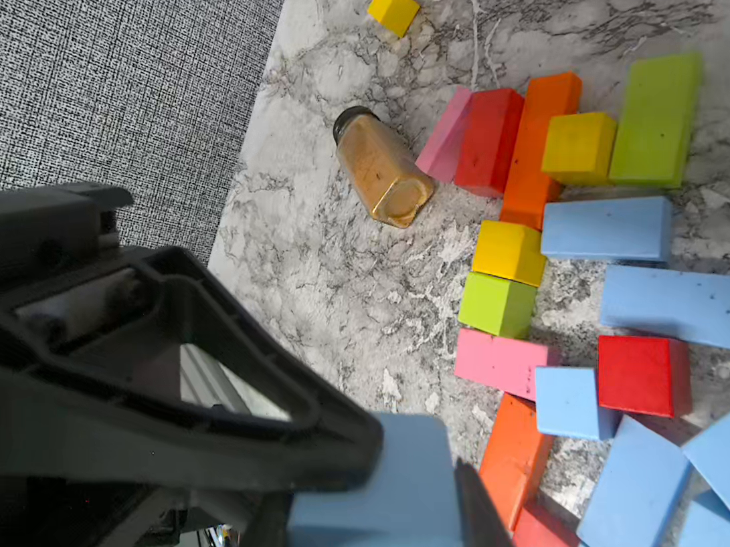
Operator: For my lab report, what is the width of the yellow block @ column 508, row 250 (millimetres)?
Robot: Roughly 40 millimetres
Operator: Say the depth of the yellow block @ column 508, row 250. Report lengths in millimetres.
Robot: Roughly 259 millimetres
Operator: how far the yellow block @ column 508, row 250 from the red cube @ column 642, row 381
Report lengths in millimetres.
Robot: Roughly 91 millimetres
